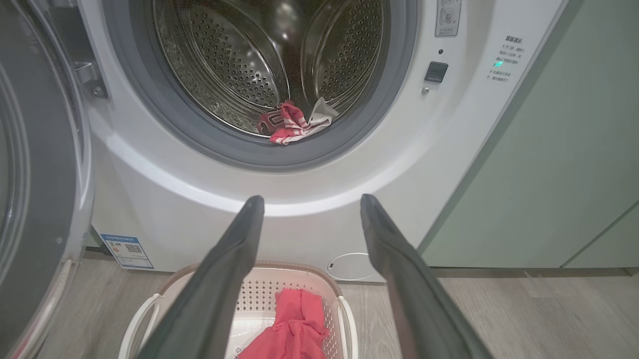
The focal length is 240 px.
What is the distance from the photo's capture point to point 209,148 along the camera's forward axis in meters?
0.360

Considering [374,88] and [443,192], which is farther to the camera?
[443,192]

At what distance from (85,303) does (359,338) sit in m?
0.584

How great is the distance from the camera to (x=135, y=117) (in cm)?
32.4

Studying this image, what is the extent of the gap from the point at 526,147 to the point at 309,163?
335 mm

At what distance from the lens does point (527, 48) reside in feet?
0.864

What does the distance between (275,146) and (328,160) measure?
92 mm

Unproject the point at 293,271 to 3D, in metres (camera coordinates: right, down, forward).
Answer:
(-0.047, 0.152, 0.452)

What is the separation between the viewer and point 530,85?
308mm

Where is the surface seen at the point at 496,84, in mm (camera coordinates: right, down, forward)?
(214, -127, 289)

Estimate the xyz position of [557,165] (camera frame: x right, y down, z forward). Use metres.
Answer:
(0.399, -0.040, 0.394)

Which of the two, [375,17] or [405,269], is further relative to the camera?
[375,17]

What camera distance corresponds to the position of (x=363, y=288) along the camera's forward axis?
0.609 metres

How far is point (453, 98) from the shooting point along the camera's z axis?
30.8cm

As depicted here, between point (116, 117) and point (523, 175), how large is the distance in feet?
2.067

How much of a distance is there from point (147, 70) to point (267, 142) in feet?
0.597

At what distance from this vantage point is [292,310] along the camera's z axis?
45.2cm

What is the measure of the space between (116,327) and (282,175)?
0.463 meters

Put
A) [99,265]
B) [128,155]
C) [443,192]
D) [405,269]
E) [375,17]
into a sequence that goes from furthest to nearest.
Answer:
[99,265] > [443,192] > [128,155] > [375,17] > [405,269]

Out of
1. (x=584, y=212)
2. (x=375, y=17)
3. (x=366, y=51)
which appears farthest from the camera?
(x=584, y=212)

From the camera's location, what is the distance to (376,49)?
293mm

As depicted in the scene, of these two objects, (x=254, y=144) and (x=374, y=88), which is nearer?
(x=374, y=88)

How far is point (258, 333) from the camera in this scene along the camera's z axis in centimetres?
49.0
